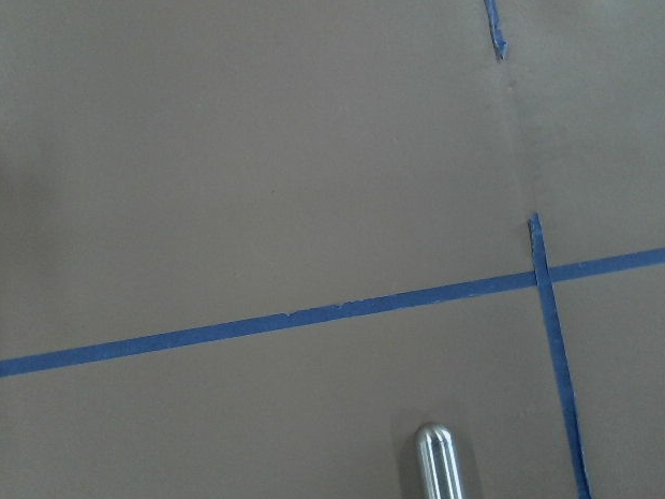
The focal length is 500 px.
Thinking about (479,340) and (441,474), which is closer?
(441,474)

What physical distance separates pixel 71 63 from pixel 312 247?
198 millimetres

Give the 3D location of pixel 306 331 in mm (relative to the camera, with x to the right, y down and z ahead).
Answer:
(-17, 51, 314)

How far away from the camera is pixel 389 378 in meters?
0.313

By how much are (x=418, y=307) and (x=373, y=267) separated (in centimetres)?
3.8

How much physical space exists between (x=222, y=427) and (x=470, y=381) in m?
0.157

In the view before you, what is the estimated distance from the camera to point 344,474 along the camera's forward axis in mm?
306

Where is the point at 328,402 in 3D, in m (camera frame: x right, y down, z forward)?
(-0.002, 0.096, 0.310)

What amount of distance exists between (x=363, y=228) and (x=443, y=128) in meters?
0.086

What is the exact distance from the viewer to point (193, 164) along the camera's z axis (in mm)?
321

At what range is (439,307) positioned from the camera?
320 mm

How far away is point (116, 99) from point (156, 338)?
156 millimetres

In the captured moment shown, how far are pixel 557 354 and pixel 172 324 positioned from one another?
0.245m

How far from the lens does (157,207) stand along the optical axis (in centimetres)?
31.7

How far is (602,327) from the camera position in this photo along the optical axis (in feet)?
1.062

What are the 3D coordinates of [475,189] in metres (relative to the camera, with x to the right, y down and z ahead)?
(0.094, -0.039, 0.329)

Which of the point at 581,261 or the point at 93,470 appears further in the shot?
the point at 581,261

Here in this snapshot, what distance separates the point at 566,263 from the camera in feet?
1.072

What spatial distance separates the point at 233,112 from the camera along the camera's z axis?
12.85 inches

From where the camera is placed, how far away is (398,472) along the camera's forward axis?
1.010ft
